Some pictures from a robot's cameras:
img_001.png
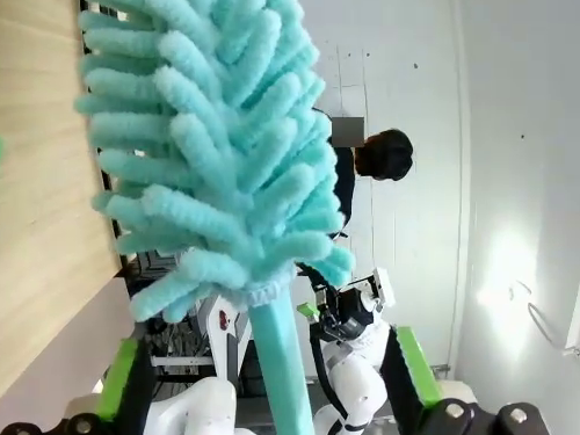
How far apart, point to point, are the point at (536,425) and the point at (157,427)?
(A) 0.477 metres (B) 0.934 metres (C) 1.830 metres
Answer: B
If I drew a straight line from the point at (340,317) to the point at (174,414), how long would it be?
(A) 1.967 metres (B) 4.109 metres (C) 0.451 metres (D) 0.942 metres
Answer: C
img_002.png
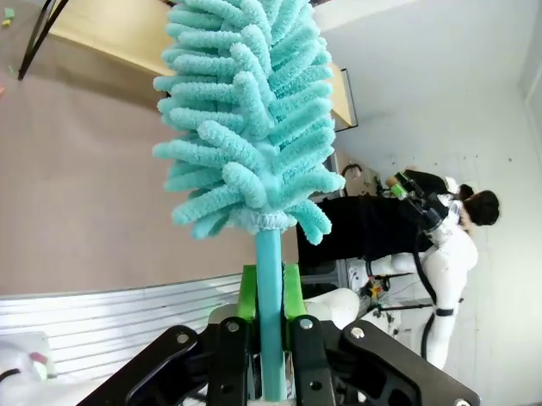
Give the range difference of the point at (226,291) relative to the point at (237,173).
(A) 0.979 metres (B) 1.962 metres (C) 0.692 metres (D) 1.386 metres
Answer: C
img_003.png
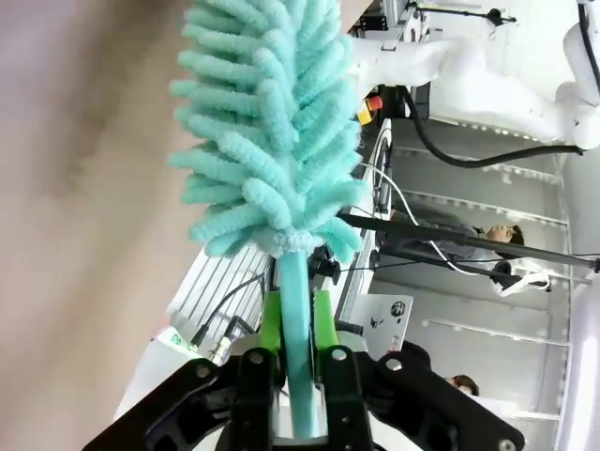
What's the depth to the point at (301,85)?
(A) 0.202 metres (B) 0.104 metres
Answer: B
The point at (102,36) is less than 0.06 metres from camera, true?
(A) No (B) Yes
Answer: A
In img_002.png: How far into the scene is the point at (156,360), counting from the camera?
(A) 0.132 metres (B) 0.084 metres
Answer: B
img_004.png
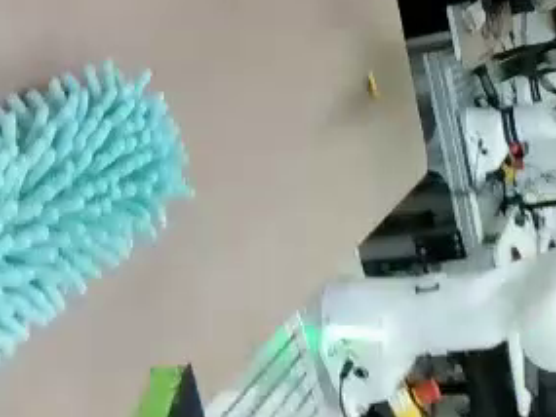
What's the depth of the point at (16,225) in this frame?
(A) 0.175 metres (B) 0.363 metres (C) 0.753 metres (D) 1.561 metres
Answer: B
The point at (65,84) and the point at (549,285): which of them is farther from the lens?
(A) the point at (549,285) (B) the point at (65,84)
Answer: A
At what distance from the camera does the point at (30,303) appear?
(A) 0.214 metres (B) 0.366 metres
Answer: B
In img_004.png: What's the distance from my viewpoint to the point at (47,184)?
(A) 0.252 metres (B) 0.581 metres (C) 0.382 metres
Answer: C
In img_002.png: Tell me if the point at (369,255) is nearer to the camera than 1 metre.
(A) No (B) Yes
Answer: A
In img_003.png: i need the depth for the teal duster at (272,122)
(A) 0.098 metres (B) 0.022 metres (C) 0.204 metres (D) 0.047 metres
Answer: A
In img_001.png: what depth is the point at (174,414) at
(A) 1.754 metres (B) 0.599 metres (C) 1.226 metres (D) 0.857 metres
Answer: D
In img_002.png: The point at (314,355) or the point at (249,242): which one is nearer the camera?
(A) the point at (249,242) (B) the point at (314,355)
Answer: B
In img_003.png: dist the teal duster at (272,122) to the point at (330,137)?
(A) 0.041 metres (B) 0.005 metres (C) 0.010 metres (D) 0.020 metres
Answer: D
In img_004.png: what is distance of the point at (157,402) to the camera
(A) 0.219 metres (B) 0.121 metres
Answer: B
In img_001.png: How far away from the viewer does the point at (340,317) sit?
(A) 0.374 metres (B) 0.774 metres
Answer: B
